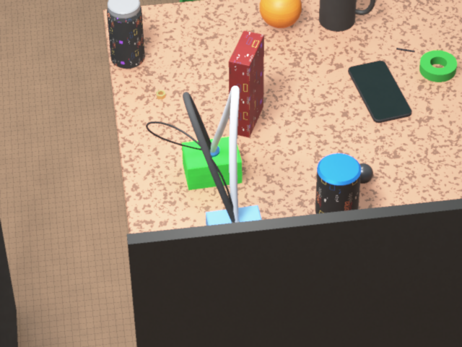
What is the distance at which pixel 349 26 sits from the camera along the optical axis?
291.3 cm

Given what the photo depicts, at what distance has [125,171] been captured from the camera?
2656 mm

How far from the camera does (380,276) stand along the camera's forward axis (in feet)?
7.403

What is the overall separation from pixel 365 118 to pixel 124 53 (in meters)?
0.467

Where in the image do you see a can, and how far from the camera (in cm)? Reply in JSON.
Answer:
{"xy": [337, 183], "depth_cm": 248.3}

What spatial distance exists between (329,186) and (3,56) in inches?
77.06

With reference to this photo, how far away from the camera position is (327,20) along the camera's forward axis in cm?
290.2

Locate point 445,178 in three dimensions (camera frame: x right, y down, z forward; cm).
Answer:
(37.8, 1.0, 263.7)

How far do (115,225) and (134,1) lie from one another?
3.695ft

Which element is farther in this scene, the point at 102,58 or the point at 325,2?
the point at 102,58

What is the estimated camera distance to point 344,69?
2838mm

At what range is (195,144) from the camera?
262.2cm

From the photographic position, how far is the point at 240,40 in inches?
103.52

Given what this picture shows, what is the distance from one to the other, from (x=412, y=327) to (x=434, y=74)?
62.0 cm

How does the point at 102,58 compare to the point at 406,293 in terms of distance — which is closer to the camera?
the point at 406,293

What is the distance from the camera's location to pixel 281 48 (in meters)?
2.881

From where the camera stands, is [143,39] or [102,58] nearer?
[143,39]

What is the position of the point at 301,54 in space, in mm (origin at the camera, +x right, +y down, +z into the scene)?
(135, -227, 2868)
